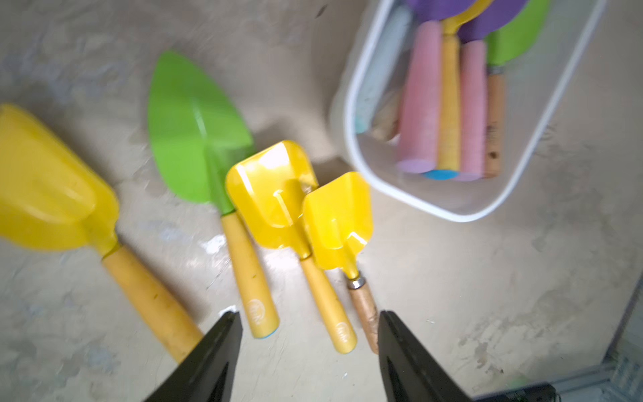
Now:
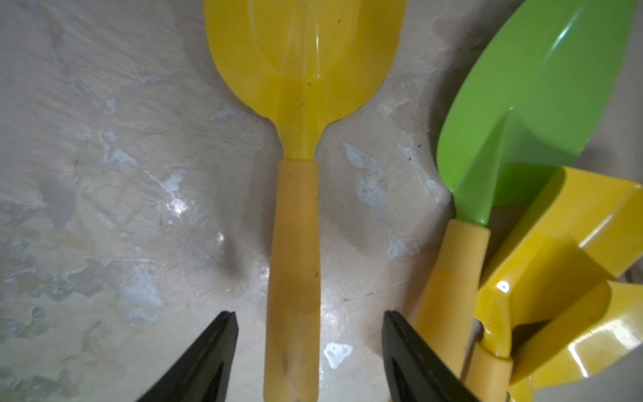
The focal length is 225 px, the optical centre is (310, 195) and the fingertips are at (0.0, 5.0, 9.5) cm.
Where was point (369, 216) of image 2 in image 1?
[181, 244]
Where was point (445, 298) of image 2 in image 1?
[234, 259]
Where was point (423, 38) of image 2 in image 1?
[128, 152]
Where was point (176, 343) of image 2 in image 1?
[140, 366]
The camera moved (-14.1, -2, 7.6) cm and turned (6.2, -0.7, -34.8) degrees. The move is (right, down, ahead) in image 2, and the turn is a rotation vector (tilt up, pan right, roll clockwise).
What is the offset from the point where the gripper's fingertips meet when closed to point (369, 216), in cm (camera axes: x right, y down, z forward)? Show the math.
Same point in image 1: (181, 244)
Lens distortion: small
Corrected for the turn = (181, 244) rotated by (-6.2, 0.7, 34.8) degrees = (171, 185)
Parallax in x = 171 − 369 = -198 px
Pixels from centre = 171 − 310 = -139 px
Depth = (focal length × move right − pixels from centre × move ahead) ÷ parallax = (225 × (-14.1) − (-139) × 7.6) ÷ (-198) = (-3172.5 − (-1056.4)) ÷ (-198) = -2116.1 ÷ (-198) = 10.7 cm
Right of the camera = (x − centre x) × depth ÷ focal length = (369 − 310) × 10.7 ÷ 225 = 2.8 cm
Down from the camera = (y − centre y) × depth ÷ focal length = (216 − 195) × 10.7 ÷ 225 = 1.0 cm
From the fingertips = (right, down, depth) − fingertips = (2.8, 1.0, 10.7) − (0.0, 5.0, 9.5) = (2.8, -4.0, 1.2) cm
Between the fingers? no
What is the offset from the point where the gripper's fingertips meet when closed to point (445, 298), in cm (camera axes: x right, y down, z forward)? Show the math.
Same point in image 1: (234, 259)
Lens distortion: small
Corrected for the turn = (234, 259) rotated by (-6.2, 0.7, 34.8) degrees = (205, 228)
Parallax in x = 205 − 445 = -240 px
Pixels from centre = 205 − 310 = -105 px
Depth = (focal length × move right − pixels from centre × move ahead) ÷ parallax = (225 × (-14.1) − (-105) × 7.6) ÷ (-240) = (-3172.5 − (-798)) ÷ (-240) = -2374.5 ÷ (-240) = 9.9 cm
Right of the camera ≈ 5.9 cm
Down from the camera ≈ 4.3 cm
From the fingertips = (right, down, depth) − fingertips = (5.9, 4.3, 9.9) − (0.0, 5.0, 9.5) = (5.9, -0.7, 0.4) cm
Between the fingers? no
